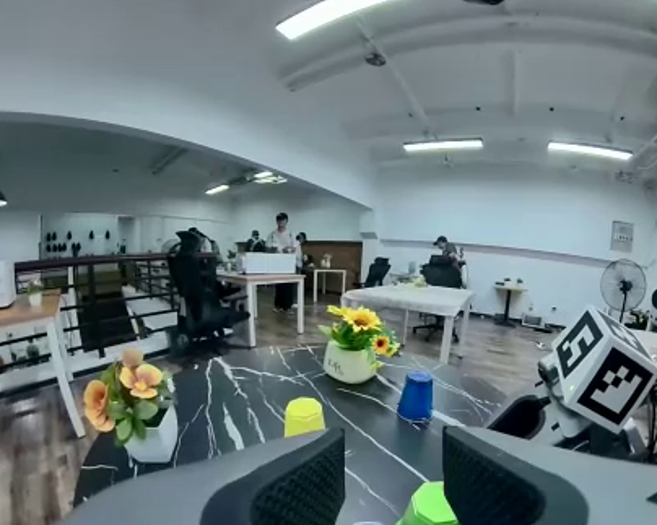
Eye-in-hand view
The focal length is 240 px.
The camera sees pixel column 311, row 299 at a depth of 5.55 m.
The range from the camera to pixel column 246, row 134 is 3.12 m.
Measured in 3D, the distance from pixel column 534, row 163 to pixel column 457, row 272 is 2.96 m.
